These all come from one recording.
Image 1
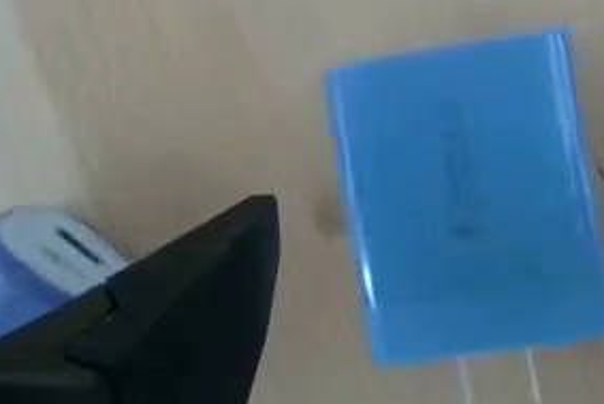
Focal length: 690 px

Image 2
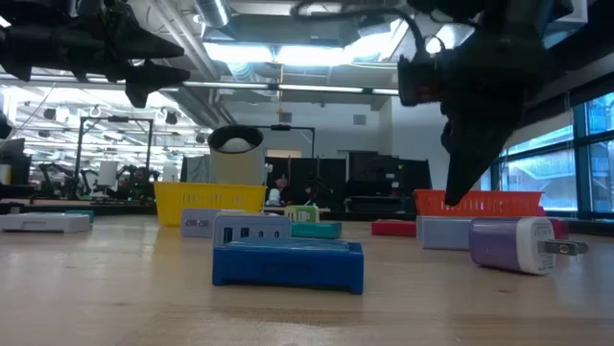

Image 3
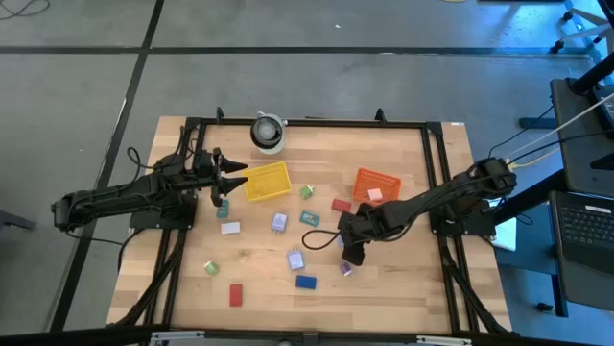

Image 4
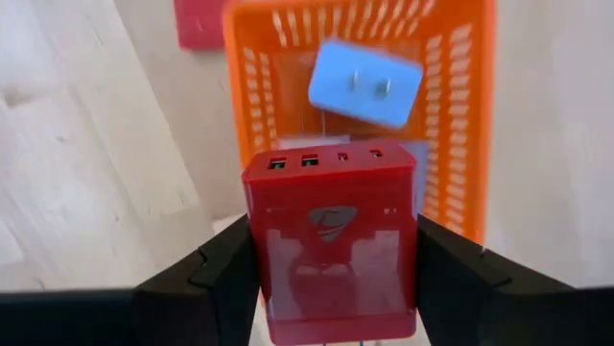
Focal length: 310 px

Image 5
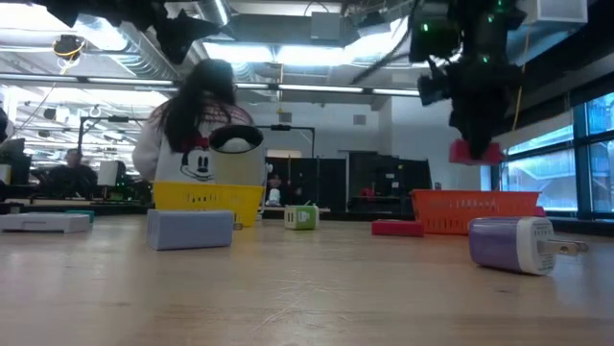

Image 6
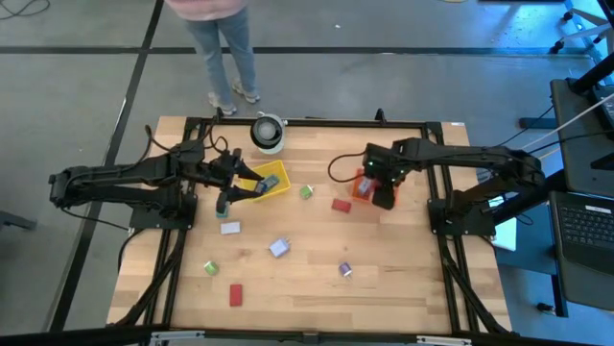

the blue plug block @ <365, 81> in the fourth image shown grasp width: 2.9 centimetres.
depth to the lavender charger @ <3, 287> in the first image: 12.4 centimetres.
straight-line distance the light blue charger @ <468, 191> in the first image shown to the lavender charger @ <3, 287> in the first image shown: 8.5 centimetres.
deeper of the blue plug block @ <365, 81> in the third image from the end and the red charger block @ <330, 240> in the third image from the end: The blue plug block.
